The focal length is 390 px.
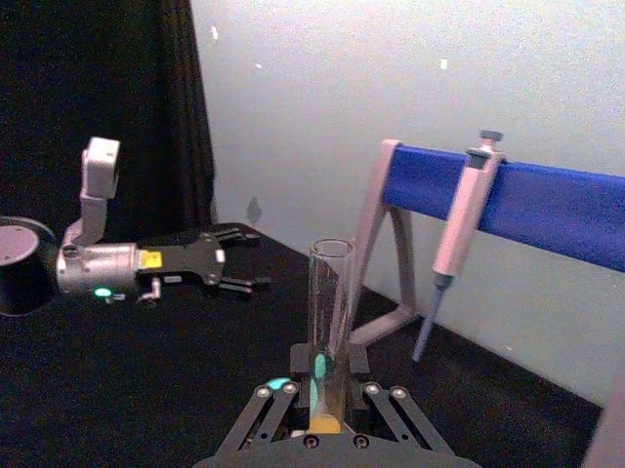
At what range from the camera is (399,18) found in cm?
52.1

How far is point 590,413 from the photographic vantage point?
41.3 cm

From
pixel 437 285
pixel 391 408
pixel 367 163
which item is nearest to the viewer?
pixel 391 408

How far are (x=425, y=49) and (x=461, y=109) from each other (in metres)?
0.097

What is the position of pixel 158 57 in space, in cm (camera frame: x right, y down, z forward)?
(-37.9, -44.5, 95.7)

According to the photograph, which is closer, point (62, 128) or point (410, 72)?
point (410, 72)

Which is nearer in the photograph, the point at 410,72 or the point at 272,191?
the point at 410,72

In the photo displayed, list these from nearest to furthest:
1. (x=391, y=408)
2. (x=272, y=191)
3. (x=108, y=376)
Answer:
1. (x=391, y=408)
2. (x=108, y=376)
3. (x=272, y=191)

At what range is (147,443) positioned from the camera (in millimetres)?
369

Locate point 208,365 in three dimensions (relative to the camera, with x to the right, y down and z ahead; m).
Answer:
(-0.127, 0.164, 0.479)

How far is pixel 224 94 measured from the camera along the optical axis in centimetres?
93.1

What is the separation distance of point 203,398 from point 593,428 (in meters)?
0.413

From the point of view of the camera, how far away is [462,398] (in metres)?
0.432

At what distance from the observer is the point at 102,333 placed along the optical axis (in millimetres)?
538

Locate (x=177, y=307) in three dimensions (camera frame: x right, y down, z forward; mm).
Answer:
(-209, 116, 605)

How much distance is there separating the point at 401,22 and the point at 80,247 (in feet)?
1.609

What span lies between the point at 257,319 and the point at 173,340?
0.122 meters

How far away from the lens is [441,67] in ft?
1.611

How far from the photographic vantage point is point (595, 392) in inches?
16.93

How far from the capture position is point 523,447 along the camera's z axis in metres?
0.373

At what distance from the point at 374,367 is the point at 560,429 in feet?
0.660

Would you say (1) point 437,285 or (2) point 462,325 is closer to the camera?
(1) point 437,285

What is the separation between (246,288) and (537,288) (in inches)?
13.54
